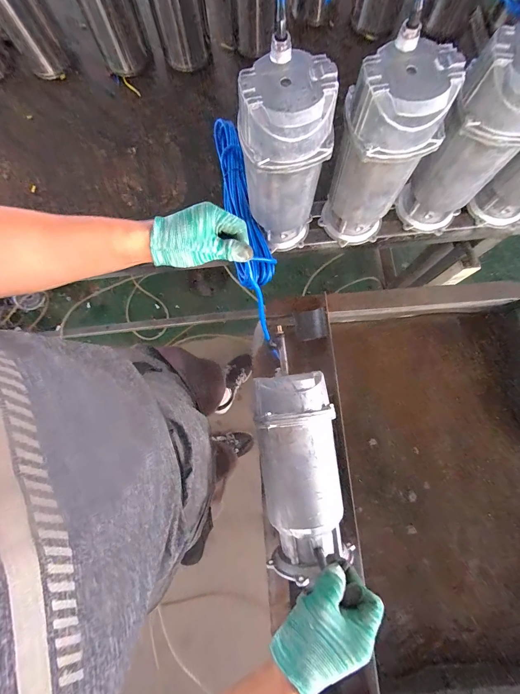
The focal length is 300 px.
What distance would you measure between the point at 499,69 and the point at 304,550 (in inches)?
27.39

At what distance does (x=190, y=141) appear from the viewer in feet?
2.314

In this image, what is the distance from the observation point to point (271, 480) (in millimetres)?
457

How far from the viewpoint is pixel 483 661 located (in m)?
0.550

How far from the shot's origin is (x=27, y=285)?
358 mm

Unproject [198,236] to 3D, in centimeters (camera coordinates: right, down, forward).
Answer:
(-7.7, -13.9, 37.7)

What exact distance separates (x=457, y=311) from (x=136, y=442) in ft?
2.316

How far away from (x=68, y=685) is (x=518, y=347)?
83.9cm

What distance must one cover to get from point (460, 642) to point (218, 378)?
0.733m

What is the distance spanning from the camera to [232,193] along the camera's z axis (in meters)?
0.638

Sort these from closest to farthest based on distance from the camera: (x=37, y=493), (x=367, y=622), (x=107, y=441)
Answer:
(x=37, y=493), (x=107, y=441), (x=367, y=622)

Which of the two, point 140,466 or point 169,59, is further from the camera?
point 169,59

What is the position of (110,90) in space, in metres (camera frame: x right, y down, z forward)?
(-0.388, -0.665, 0.778)

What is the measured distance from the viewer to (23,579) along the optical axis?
159mm

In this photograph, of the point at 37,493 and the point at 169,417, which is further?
the point at 169,417

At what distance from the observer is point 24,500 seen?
0.177 m

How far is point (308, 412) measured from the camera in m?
0.458

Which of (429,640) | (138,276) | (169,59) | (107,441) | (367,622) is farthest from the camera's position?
(138,276)

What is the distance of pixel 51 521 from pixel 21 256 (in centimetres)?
29.2

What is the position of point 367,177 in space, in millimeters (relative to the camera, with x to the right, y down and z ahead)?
(164, -259, 459)

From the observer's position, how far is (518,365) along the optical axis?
64.5 centimetres

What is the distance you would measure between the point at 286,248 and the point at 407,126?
300 millimetres

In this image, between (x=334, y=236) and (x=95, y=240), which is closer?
(x=95, y=240)
